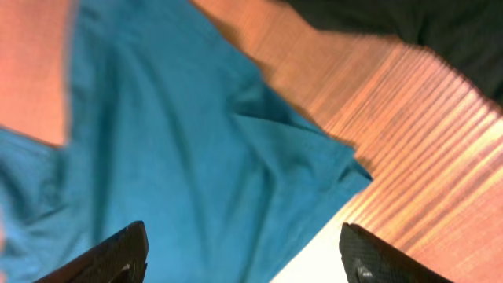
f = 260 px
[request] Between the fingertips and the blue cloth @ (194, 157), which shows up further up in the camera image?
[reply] The blue cloth @ (194, 157)
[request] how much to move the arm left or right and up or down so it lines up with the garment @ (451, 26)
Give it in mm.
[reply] Right 167 millimeters / up 70 millimeters
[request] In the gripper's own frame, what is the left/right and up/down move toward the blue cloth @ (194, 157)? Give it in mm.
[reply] Left 73 millimeters / down 87 millimeters
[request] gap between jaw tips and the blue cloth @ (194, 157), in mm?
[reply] ~249 millimeters
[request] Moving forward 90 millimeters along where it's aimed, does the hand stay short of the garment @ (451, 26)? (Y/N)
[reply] Y
